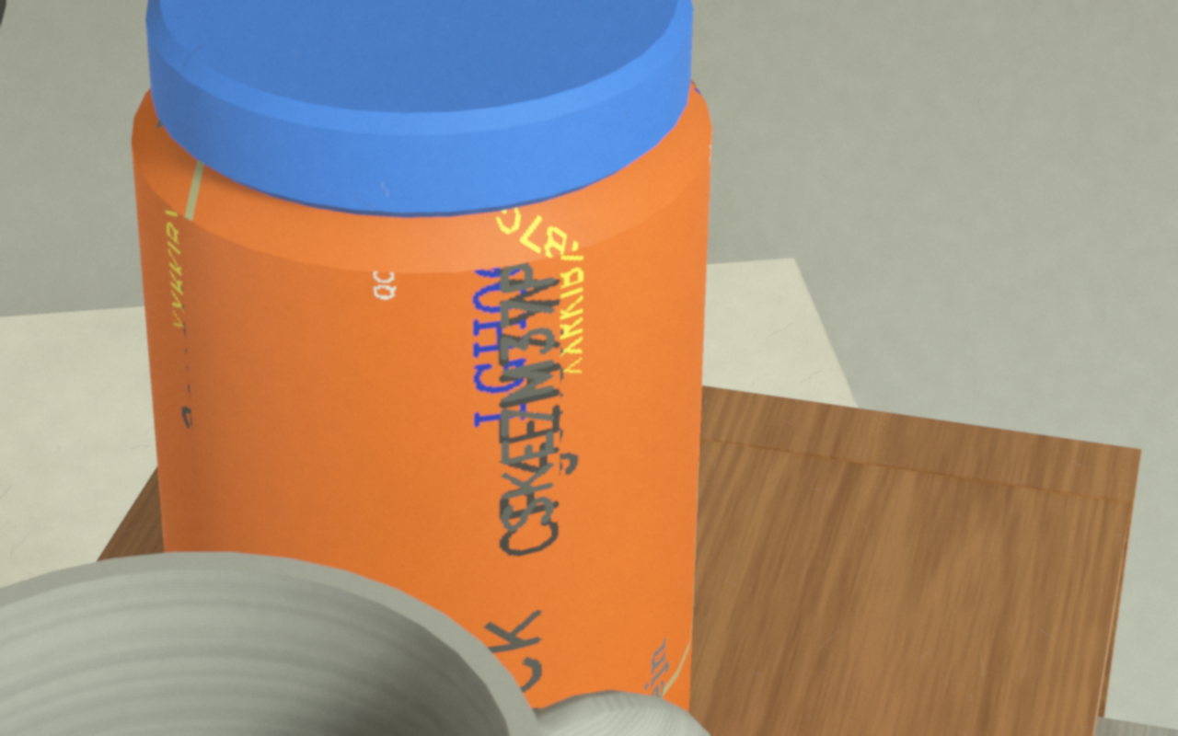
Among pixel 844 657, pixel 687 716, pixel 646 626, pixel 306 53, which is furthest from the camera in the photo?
pixel 844 657

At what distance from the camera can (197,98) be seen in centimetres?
38.0

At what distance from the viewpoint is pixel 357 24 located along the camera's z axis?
0.389 metres

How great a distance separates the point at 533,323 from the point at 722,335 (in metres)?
1.206

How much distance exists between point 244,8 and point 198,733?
10.8 cm

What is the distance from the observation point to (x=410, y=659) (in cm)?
31.2

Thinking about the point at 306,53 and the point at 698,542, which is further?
the point at 698,542

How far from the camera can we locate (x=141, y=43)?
357.3 cm

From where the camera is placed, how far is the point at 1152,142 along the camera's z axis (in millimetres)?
3401

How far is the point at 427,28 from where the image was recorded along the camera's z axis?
1.274ft

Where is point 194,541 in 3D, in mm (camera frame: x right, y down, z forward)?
(-55, 24, 419)

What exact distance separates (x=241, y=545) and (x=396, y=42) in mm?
74

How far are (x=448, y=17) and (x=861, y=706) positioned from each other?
143 mm

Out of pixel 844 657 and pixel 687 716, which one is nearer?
pixel 687 716

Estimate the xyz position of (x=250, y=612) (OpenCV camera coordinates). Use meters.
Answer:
(-0.036, 0.026, 0.319)

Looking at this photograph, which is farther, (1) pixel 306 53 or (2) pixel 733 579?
(2) pixel 733 579

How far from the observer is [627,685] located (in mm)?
429

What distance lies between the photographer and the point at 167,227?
0.392 metres

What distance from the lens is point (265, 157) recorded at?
14.79 inches

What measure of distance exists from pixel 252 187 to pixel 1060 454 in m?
0.201

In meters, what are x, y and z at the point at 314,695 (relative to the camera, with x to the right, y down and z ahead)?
(-0.030, 0.035, 0.323)

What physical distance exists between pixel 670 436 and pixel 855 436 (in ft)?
0.418

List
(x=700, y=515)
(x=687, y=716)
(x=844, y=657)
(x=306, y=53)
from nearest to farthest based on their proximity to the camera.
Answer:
1. (x=687, y=716)
2. (x=306, y=53)
3. (x=844, y=657)
4. (x=700, y=515)
